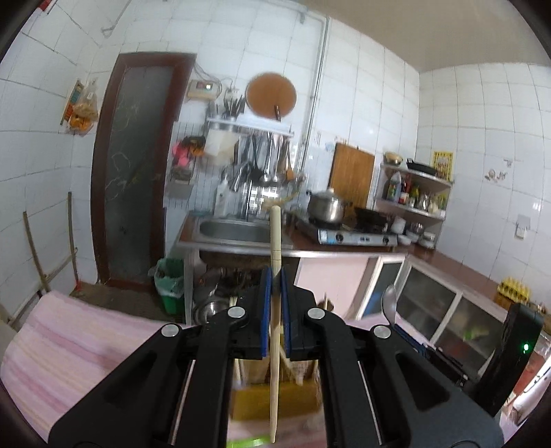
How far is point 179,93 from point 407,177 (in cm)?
198.1

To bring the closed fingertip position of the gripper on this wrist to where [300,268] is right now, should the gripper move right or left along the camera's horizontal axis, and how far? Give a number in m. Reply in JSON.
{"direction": "right", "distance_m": 0.135}

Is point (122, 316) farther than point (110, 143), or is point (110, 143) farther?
point (110, 143)

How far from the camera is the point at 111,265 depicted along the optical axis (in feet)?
4.352

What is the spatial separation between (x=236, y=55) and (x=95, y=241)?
5.797 ft

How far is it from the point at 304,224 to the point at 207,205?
0.665 m

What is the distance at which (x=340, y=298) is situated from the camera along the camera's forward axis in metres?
1.345

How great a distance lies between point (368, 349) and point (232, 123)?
1379mm

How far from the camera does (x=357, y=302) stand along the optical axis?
1.371m

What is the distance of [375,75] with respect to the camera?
1511 mm

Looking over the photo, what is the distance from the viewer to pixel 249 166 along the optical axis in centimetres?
130.7

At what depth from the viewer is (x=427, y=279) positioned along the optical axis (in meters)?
1.172

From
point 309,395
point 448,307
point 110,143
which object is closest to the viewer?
point 309,395

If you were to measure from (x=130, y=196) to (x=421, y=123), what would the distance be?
9.253 ft

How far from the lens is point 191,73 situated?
3.697ft

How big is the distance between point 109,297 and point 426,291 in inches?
93.81

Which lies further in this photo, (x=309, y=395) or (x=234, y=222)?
(x=234, y=222)

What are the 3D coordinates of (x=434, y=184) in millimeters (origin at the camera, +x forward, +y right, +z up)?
(1533, 1462, 326)

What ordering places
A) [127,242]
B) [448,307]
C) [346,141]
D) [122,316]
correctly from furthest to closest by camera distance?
[346,141]
[127,242]
[448,307]
[122,316]

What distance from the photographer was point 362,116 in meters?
1.583

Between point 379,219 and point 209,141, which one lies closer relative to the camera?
point 209,141

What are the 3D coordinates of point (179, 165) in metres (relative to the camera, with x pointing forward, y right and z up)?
(1.245, -0.621, 0.351)

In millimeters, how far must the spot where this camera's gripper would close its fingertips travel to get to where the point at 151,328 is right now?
413

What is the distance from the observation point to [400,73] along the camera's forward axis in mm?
1581

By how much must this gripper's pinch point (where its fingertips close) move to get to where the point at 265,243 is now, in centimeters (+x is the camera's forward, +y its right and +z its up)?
(92.4, -5.0, -8.5)

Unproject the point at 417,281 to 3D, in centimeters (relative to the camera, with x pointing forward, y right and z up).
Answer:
(125.0, 103.7, -45.1)

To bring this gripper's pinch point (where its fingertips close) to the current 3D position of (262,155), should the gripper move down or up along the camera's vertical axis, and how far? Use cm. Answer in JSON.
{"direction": "up", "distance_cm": 45.8}
